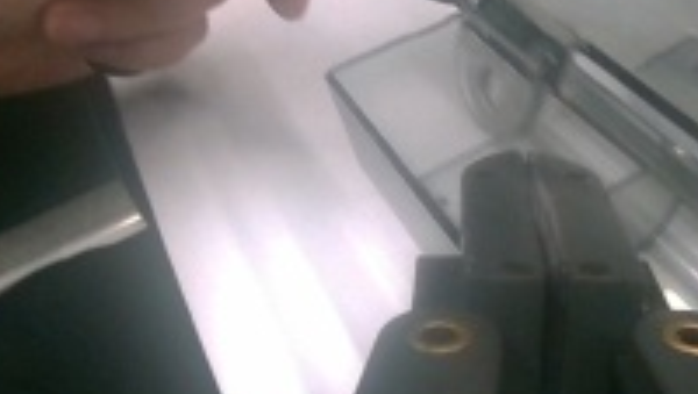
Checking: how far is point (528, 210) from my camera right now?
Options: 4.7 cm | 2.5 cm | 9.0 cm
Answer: 9.0 cm
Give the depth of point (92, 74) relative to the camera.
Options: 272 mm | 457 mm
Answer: 272 mm
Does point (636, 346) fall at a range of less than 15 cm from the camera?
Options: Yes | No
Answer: Yes
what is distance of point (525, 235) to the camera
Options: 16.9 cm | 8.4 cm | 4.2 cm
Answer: 8.4 cm
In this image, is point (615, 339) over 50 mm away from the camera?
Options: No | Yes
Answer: Yes
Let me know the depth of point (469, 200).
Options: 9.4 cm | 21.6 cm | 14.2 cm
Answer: 9.4 cm
